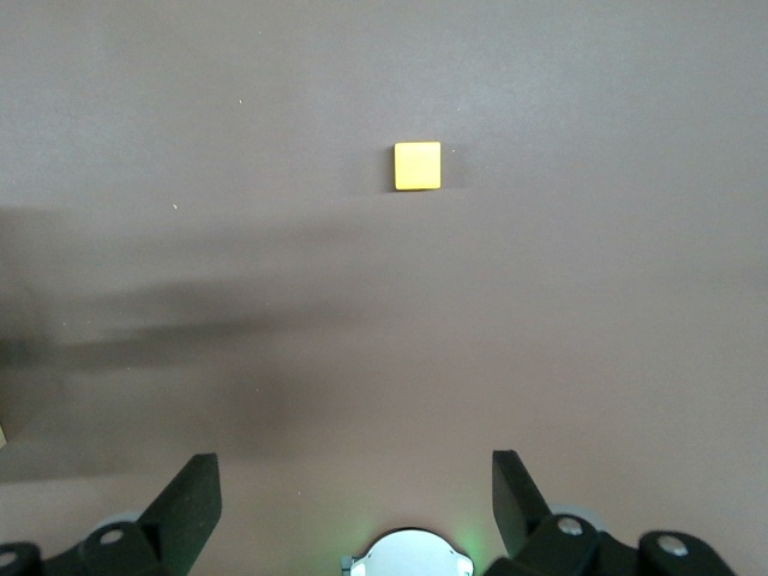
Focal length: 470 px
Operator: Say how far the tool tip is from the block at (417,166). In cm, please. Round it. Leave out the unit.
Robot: 40
